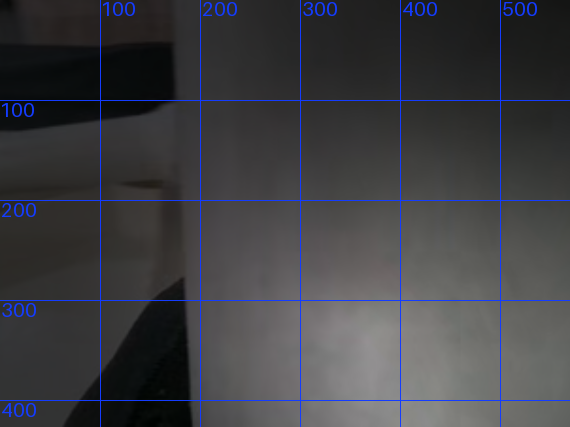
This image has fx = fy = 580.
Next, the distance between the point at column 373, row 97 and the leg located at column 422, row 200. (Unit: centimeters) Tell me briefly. About 0.9 cm, straight-line.
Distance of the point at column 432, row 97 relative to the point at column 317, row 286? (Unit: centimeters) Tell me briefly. Best guess: 1.8 cm.
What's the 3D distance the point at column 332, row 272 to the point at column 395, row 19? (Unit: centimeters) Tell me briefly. approx 2.1 cm
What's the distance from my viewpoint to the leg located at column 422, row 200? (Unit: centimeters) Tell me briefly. 4.6 cm from the camera.
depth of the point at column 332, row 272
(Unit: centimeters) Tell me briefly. The depth is 5.0 cm.
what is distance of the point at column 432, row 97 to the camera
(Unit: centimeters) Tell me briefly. Estimated at 4.2 cm.
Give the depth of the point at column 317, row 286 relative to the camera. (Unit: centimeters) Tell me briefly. It's roughly 5.1 cm from the lens.
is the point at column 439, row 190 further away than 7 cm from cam no
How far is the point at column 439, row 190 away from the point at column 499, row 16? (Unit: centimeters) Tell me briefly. Around 1.3 cm.
